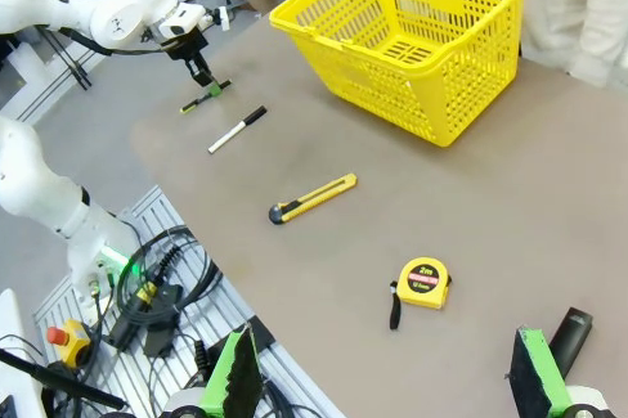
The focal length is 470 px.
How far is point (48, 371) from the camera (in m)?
0.52
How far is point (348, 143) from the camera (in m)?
0.75
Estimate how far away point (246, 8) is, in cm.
329.9
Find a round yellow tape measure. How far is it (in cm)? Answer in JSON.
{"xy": [424, 281], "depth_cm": 54.6}
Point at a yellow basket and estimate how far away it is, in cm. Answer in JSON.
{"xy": [407, 30], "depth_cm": 85.5}
